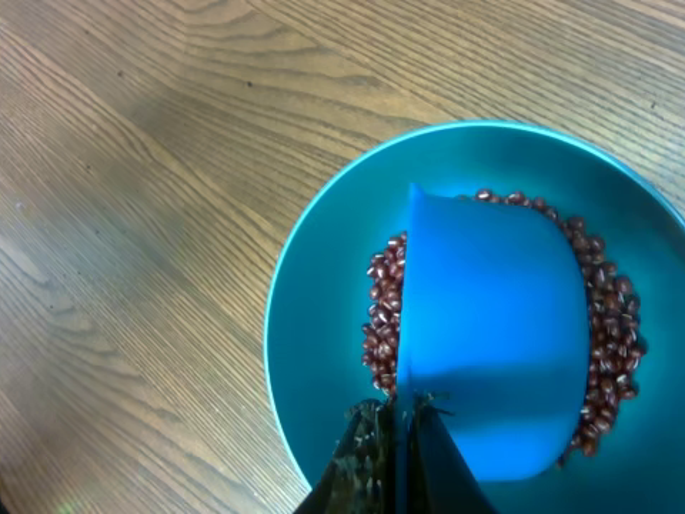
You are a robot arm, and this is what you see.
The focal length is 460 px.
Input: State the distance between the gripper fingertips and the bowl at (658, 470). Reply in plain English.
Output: The gap from the gripper tips to the bowl at (658, 470) is around 11.3 cm.
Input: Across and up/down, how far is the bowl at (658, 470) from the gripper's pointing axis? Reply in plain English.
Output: To line the gripper up with the bowl at (658, 470) in its own frame, it should move 8.5 cm to the right and 6.1 cm down.
